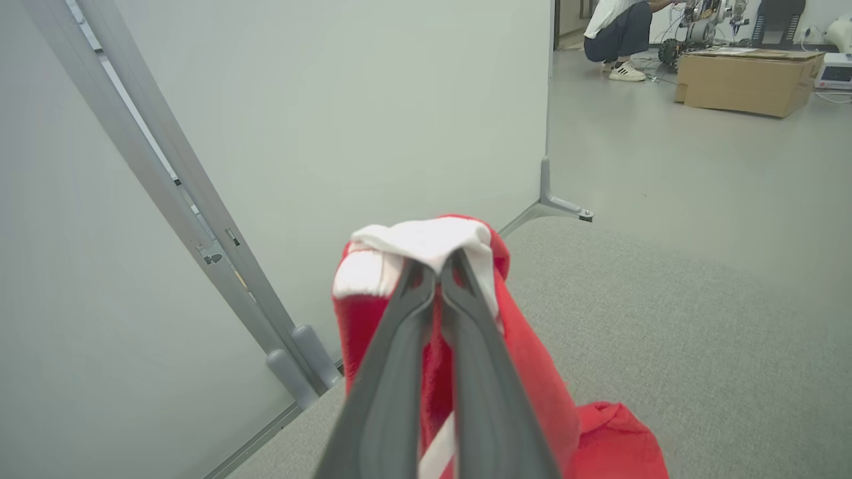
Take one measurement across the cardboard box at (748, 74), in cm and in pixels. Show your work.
Physical size ~ 33.0 cm
Edge pixels: (747, 111), (750, 48)
Size in pixels = sqrt((750 - 747)**2 + (111 - 48)**2) = 63 px
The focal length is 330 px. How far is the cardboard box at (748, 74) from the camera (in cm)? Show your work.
Distance = focal length * physical size / size in pixels = 330 * 33.0 / 63 = 172.9 cm
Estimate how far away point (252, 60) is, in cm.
47.4
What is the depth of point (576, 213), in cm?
118.0
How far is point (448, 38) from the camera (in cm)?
70.5
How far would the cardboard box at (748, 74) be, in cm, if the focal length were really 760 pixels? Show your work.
Distance = focal length * physical size / size in pixels = 760 * 33.0 / 63 = 398.1 cm
